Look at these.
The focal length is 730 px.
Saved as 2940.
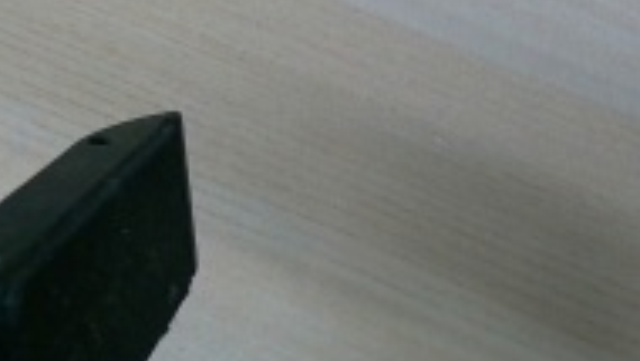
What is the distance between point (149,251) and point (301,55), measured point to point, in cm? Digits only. 7.2
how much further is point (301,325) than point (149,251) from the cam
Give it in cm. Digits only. 5.8
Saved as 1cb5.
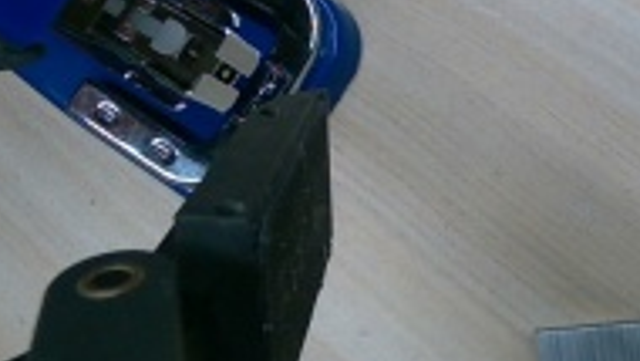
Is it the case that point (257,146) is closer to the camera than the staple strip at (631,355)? Yes
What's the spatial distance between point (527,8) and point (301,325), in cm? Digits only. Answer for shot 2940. 7.7
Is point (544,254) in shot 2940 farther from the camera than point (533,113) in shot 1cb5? No
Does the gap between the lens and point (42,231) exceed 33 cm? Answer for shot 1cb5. No
